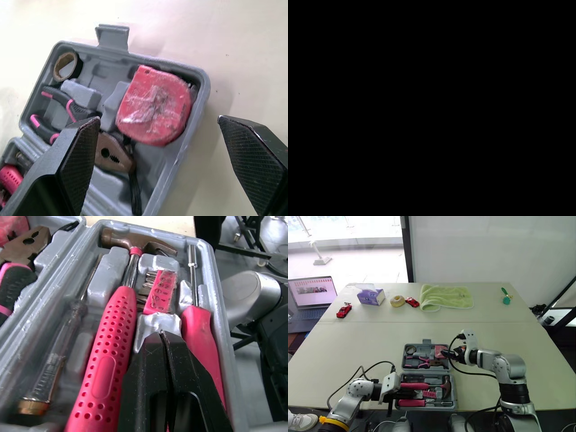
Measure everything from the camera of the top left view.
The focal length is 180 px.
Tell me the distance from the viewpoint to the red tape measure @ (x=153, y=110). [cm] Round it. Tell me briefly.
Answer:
It's 13 centimeters away.
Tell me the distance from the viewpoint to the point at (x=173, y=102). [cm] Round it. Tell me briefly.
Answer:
It's 12 centimeters away.
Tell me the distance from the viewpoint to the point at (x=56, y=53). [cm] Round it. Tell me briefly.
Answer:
It's 22 centimeters away.
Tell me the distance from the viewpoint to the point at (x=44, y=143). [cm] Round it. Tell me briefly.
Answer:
It's 19 centimeters away.
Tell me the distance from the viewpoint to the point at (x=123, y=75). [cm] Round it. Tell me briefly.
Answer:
It's 17 centimeters away.
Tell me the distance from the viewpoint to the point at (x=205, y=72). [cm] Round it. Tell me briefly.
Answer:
It's 13 centimeters away.
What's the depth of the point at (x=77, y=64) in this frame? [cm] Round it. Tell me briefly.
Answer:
Somewhere near 20 centimeters.
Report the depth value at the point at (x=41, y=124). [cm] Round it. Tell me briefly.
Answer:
Estimated at 20 centimeters.
